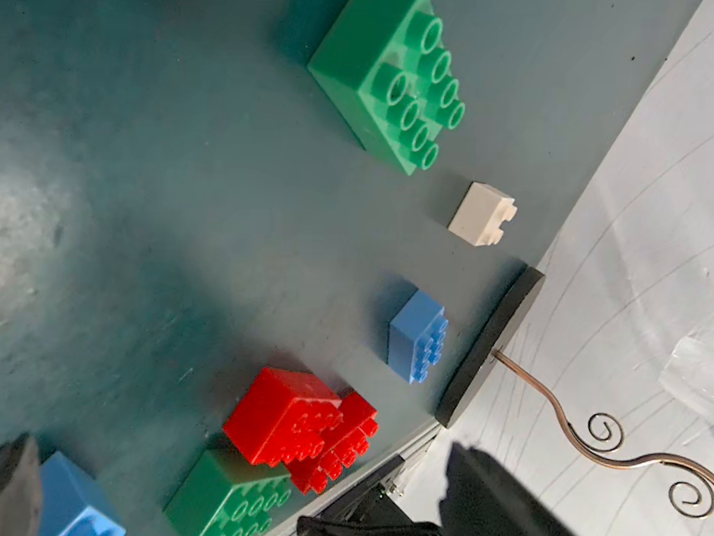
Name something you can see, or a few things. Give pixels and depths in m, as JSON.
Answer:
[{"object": "smaller blue brick", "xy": [419, 336], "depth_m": 0.333}]

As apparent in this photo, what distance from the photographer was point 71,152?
9.0 centimetres

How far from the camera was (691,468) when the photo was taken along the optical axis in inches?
25.62

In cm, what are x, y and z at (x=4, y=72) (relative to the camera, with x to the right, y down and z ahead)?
(-5.9, -3.0, 7.2)

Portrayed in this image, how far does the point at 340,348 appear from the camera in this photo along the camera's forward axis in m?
0.287

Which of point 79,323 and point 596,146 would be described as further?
point 596,146

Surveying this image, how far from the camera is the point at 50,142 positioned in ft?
0.281

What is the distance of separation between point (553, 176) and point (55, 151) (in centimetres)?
48.3

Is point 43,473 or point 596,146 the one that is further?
point 596,146

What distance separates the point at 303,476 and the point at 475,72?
0.217 metres

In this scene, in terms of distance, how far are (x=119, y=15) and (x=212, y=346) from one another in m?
0.116

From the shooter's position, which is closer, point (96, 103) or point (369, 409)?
point (96, 103)

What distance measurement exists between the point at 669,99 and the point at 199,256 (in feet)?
2.507

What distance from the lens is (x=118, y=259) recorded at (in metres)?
0.117

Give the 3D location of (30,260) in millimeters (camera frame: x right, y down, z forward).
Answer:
(-68, -1, 96)

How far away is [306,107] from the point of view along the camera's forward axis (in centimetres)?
14.6

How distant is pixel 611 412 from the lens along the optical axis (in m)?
0.765

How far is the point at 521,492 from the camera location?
9.0 cm
